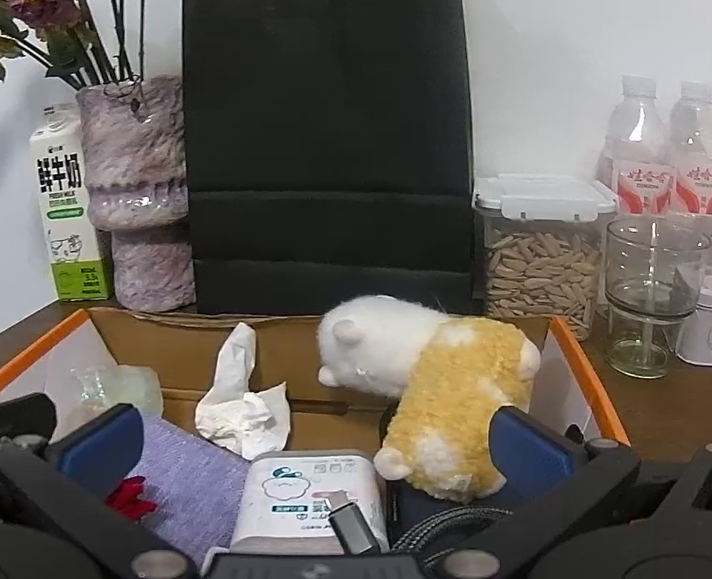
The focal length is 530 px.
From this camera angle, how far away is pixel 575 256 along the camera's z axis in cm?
40.5

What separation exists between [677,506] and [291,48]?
42.7cm

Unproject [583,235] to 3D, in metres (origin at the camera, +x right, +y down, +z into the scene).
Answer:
(0.183, -0.042, 0.398)

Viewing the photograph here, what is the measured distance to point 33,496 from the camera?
63 millimetres

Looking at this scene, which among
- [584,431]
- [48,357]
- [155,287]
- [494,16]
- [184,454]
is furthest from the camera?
[155,287]

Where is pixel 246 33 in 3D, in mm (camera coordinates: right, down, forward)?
(-92, -219, 412)

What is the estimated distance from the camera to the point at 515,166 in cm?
49.9

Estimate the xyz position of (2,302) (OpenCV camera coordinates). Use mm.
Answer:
(-610, 25, 775)

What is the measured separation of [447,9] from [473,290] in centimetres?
22.7

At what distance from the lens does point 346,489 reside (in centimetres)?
22.3

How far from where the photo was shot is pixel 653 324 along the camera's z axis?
363 millimetres

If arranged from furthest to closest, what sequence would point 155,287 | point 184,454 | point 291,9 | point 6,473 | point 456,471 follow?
point 155,287 → point 291,9 → point 184,454 → point 456,471 → point 6,473

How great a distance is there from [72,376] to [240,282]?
0.194 metres

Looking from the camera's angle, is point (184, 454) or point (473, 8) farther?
point (473, 8)

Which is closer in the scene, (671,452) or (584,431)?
(584,431)

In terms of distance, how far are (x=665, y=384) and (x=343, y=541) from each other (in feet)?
1.004

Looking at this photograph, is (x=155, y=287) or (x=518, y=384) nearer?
(x=518, y=384)

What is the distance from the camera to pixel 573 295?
0.418 meters

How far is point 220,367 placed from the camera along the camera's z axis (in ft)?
1.050

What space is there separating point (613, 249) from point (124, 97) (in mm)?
453

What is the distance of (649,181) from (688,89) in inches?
4.23

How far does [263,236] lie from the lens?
1.528 feet

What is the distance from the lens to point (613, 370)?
1.274 ft
